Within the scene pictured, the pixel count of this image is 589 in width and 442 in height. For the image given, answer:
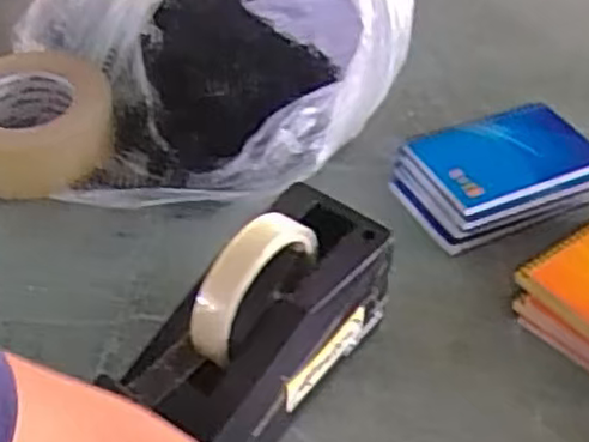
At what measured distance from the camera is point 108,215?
64.8 cm

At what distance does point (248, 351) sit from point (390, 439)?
0.112 meters

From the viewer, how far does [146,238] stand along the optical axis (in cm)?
64.2

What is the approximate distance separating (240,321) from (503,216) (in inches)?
10.03

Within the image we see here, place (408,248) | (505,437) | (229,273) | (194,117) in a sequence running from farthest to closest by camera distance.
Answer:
1. (194,117)
2. (408,248)
3. (505,437)
4. (229,273)

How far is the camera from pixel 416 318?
59.7cm

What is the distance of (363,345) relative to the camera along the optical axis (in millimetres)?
563

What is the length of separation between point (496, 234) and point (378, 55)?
158 millimetres

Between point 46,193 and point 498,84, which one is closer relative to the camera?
point 46,193

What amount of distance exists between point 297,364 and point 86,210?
0.259 meters

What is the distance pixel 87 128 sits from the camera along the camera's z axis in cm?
69.9

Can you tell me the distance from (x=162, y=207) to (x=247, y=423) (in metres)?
0.214

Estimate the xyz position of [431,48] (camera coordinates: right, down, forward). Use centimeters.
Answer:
(15.8, -19.9, 98.3)

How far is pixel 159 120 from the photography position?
2.373ft

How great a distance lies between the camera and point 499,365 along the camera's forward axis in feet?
1.855

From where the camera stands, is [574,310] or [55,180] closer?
[574,310]

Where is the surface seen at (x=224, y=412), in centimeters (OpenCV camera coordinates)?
(-3.8, 10.3, 46.2)

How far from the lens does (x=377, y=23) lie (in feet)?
1.971

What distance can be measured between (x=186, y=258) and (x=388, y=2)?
0.816 ft

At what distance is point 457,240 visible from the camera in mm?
633

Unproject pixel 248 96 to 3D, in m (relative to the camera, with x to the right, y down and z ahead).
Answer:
(-0.038, -0.104, 0.702)

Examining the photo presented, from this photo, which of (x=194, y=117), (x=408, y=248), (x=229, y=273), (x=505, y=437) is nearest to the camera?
(x=229, y=273)
